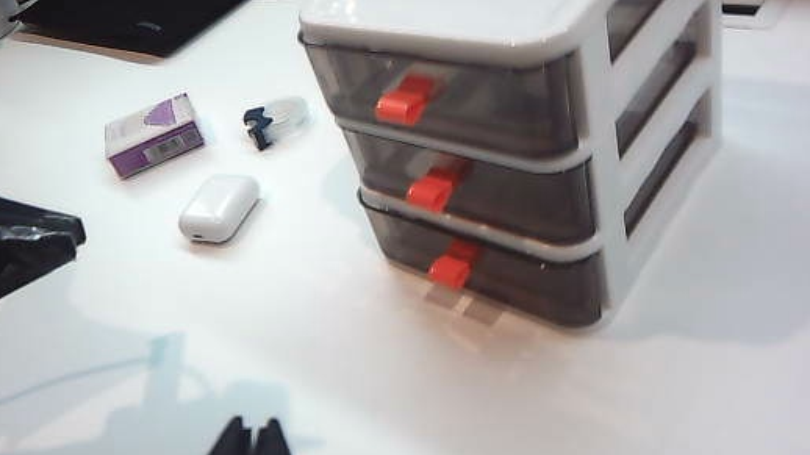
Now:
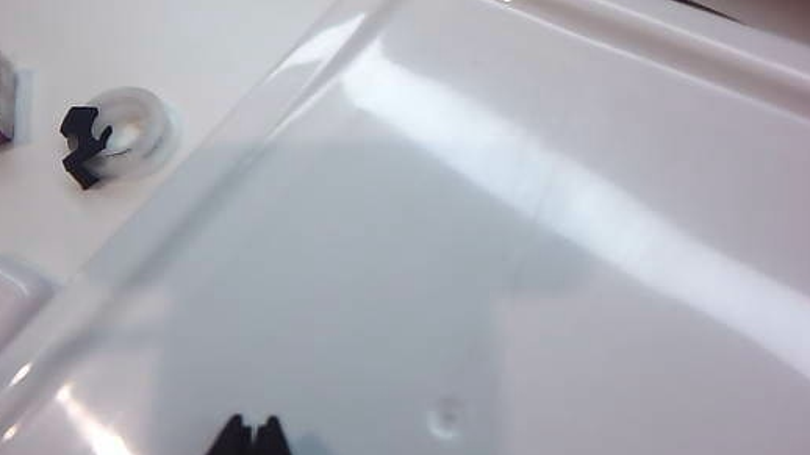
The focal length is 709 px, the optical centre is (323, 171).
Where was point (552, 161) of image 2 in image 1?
hidden
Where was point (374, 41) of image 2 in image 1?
hidden
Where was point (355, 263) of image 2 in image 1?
hidden
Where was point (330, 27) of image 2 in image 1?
hidden
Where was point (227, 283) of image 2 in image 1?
hidden
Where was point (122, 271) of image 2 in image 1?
[302, 173]
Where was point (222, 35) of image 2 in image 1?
hidden
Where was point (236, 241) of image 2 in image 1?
hidden
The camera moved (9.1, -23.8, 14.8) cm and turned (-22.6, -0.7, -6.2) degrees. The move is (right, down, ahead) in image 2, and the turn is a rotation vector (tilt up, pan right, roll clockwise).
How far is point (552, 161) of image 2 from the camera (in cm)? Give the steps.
Match in image 1: hidden, so can't triangulate
Estimated depth: about 29.2 cm
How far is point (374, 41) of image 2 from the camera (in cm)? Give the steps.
Match in image 1: hidden, so can't triangulate
Estimated depth: about 35.1 cm
